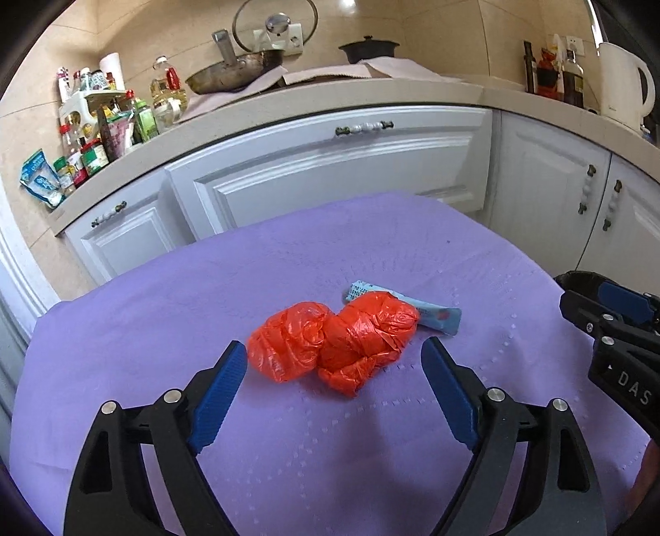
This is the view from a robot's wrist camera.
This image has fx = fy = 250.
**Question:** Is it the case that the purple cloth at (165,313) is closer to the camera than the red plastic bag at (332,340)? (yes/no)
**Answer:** No.

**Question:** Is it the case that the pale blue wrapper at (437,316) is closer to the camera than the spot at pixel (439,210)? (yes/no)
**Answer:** Yes.

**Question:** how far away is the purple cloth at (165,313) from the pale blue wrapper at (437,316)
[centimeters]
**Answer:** ~24.8 cm.

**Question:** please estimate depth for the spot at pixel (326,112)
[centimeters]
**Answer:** ~42.8 cm.

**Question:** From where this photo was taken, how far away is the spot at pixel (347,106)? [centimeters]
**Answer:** ~43.0 cm.

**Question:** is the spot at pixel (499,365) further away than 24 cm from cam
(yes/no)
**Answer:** No.

